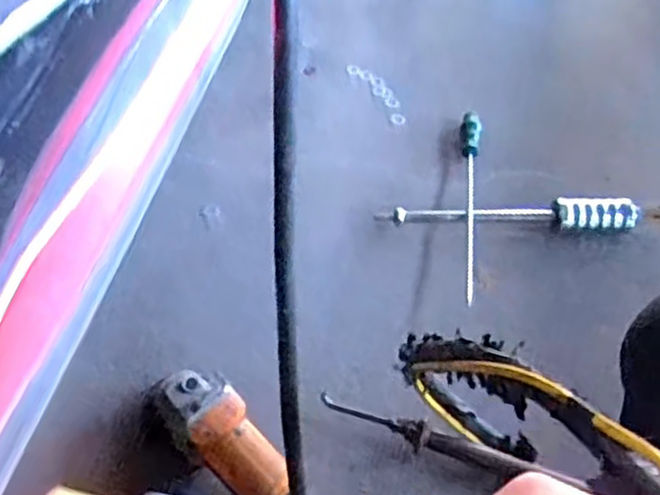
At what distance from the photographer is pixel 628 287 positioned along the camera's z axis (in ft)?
3.003

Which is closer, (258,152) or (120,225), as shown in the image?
(120,225)

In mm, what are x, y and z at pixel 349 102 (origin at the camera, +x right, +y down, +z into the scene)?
(31, -227, 1125)

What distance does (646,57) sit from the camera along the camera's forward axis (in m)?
1.283

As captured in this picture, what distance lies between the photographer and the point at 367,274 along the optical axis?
0.907 m

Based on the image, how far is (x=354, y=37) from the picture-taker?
4.010 feet

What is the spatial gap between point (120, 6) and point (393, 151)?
762 millimetres

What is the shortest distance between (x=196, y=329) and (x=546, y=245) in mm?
470

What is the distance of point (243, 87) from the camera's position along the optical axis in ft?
3.455

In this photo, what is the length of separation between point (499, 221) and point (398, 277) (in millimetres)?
167

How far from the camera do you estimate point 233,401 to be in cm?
69.8

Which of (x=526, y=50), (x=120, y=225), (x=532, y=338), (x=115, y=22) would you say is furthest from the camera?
(x=526, y=50)

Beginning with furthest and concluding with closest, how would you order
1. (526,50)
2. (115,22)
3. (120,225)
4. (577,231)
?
(526,50) → (577,231) → (120,225) → (115,22)

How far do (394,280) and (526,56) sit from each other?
1.917 ft

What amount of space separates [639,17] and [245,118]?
0.735m

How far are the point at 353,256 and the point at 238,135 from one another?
10.44 inches

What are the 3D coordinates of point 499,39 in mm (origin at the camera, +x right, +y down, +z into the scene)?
(295, -363, 1261)

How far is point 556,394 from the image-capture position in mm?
450

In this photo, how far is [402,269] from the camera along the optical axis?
3.033 feet

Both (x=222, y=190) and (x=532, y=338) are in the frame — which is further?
(x=222, y=190)

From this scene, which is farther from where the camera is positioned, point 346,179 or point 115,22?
point 346,179

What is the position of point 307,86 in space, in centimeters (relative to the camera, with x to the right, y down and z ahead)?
(-3.6, -25.5, 113.9)

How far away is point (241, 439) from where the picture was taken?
67.5cm
